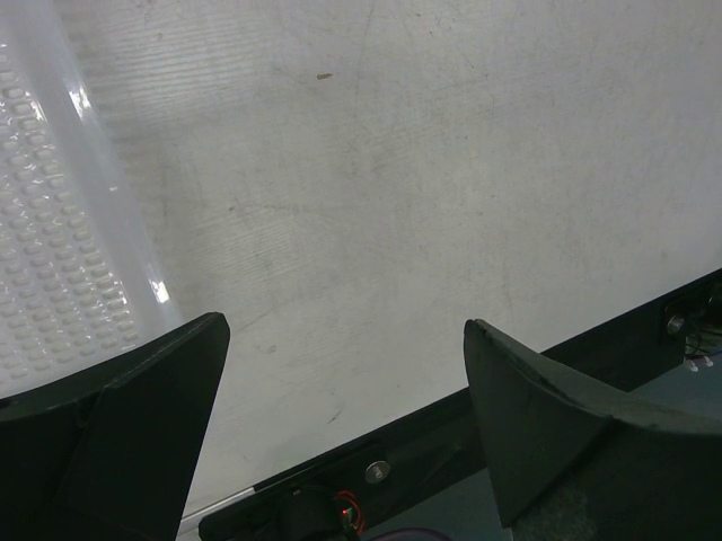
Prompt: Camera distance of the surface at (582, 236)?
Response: around 48.5 centimeters

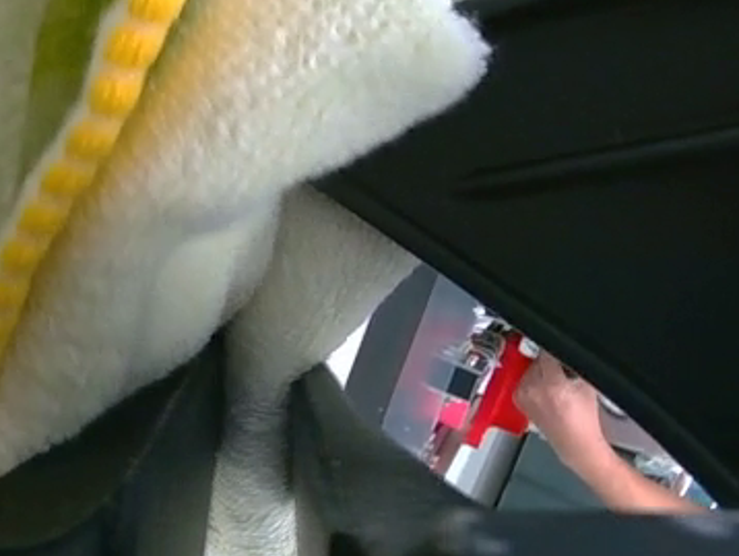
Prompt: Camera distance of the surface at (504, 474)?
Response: around 235.7 centimeters

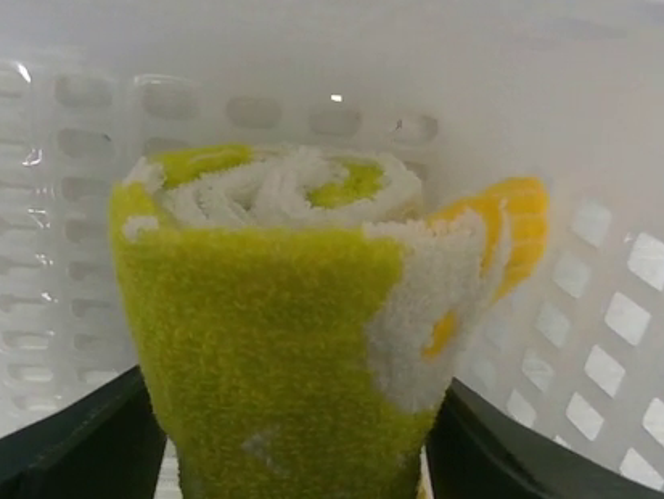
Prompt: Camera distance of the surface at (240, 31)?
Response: around 11.9 centimeters

